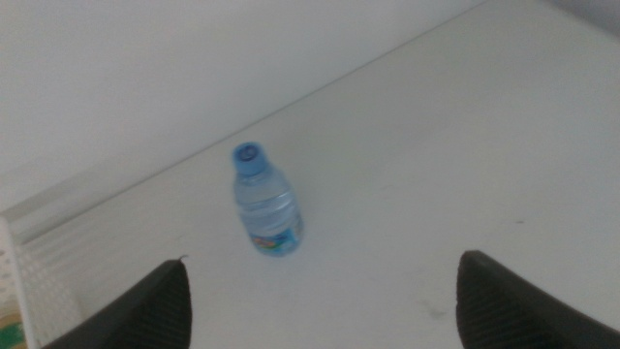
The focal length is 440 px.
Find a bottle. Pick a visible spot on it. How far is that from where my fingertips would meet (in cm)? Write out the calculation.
Where the fingertips would meet: at (324, 289), depth ~ 11.9 cm
Bottle: at (267, 207), depth ~ 43.5 cm
Ahead = object depth - fingertip depth = 43.5 - 11.9 = 31.6 cm
Right of the fingertips ~ -4.6 cm
Down from the fingertips ~ 0.2 cm
Straight-line distance = sqrt(ahead**2 + right**2 + down**2) = sqrt(31.6**2 + (-4.6)**2 + 0.2**2) = 31.9 cm
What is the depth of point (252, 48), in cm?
58.8
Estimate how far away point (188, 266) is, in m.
0.532
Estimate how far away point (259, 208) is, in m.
0.432
